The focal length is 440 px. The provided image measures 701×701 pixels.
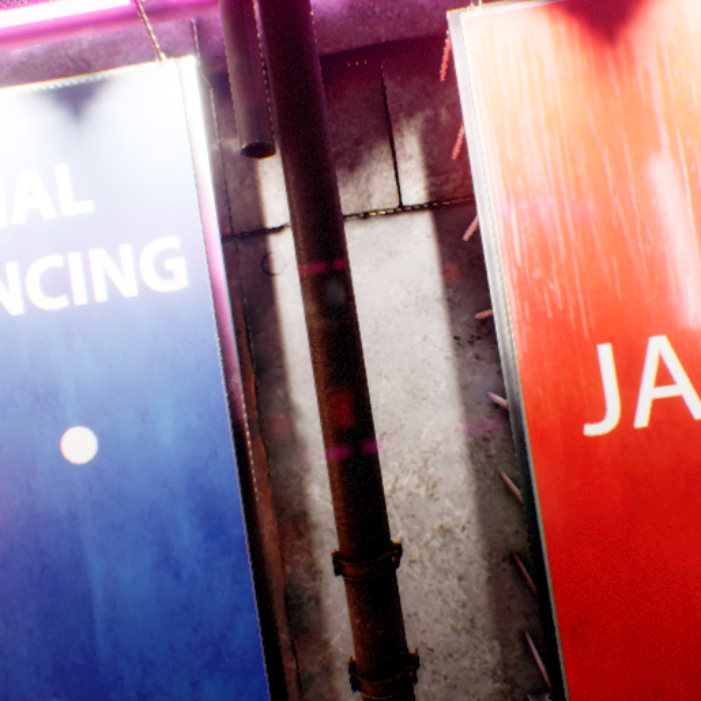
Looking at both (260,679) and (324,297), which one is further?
(260,679)

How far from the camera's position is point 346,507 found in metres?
1.63

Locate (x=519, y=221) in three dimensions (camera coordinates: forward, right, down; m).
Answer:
(2.29, 0.92, -0.70)

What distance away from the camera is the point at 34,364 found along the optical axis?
2.59 metres

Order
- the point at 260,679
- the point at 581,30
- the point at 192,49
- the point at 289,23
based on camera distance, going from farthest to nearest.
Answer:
the point at 192,49
the point at 260,679
the point at 581,30
the point at 289,23

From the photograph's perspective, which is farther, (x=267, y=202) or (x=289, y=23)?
(x=267, y=202)

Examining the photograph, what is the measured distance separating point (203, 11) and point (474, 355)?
343 cm

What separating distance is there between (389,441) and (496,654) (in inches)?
64.4

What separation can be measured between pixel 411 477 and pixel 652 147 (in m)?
2.46

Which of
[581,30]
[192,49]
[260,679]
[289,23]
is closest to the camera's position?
[289,23]

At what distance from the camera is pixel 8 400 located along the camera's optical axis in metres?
2.61

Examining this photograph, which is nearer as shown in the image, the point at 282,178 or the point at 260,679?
the point at 260,679

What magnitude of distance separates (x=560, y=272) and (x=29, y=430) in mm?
3087

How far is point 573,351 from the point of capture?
7.48ft

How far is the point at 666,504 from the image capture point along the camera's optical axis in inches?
88.6

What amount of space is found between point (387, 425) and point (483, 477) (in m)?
0.76

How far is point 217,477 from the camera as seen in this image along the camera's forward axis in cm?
250

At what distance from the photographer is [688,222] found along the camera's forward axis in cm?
220

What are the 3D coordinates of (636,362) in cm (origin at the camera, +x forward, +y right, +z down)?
(225, 154, 7)

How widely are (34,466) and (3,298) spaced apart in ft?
3.16

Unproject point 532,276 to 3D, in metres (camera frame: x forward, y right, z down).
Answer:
(2.29, 1.00, -0.40)

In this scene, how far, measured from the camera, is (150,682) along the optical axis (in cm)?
256

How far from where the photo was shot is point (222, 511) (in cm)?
250
